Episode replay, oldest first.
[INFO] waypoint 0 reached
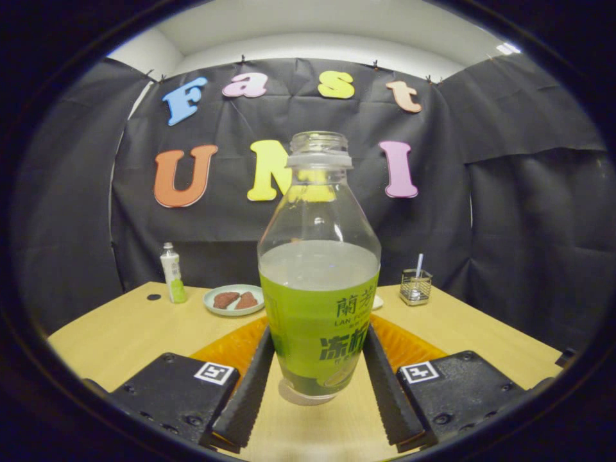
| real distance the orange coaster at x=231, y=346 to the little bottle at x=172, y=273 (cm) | 55 |
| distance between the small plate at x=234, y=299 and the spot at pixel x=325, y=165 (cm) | 58 |
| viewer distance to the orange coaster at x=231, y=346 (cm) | 10 |
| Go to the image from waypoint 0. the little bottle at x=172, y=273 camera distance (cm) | 51 |
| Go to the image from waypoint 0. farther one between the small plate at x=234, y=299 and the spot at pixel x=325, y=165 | small plate at x=234, y=299 |
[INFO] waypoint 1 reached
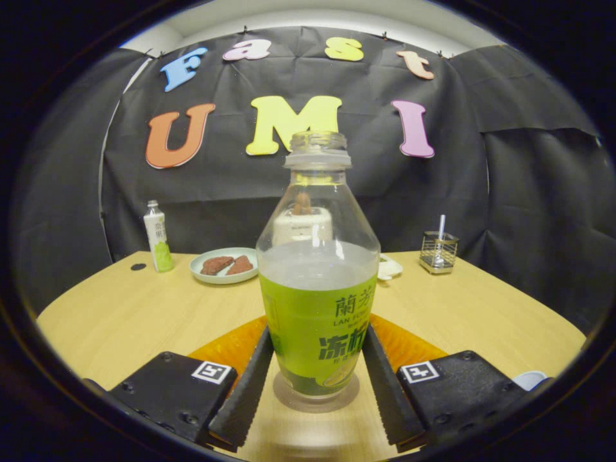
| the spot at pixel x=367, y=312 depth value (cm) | 10 |
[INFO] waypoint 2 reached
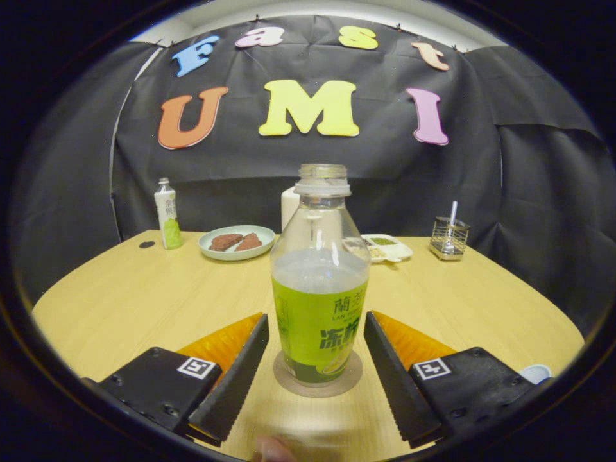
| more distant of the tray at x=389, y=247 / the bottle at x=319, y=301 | tray |
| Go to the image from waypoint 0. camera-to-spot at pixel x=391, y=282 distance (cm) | 78 |
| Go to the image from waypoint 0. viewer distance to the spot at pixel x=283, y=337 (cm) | 10 |
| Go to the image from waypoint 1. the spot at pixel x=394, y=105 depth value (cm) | 60 |
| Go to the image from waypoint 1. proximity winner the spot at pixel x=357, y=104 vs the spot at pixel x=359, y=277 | spot at pixel x=359, y=277 |
